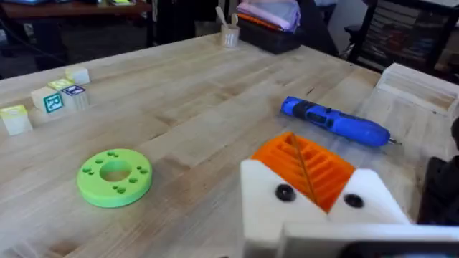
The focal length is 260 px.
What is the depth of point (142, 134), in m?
0.44
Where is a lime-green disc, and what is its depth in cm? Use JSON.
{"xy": [113, 180], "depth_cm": 35.2}
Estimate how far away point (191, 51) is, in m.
0.77
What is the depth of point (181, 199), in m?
0.35
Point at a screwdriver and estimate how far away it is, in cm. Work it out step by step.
Pixel: (356, 128)
Endpoints: (282, 104), (400, 143)
Span in the image = √((400 − 282)² + (143 − 104)²) = 124 px
True span ≈ 25.9 cm
Distance = focal length × true span ÷ span in the image = 260 × 25.9 ÷ 124 = 54.3 cm
